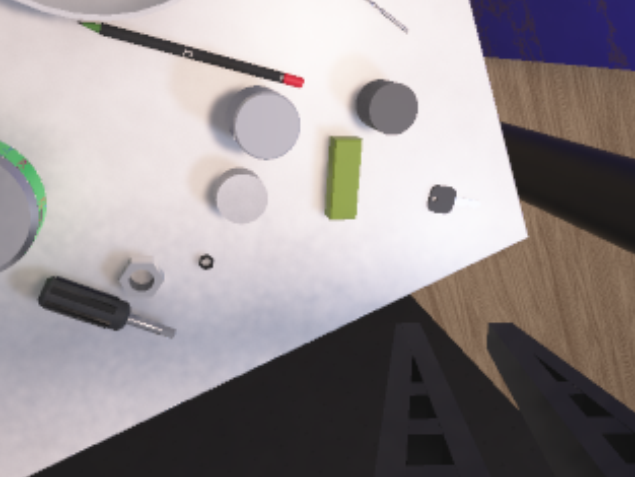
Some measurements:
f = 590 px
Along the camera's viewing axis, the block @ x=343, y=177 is 41.5 cm out.
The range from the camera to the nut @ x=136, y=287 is 41.2 cm.
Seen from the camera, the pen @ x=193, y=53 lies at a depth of 37.0 cm.
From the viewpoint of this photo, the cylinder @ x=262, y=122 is 36.1 cm away.
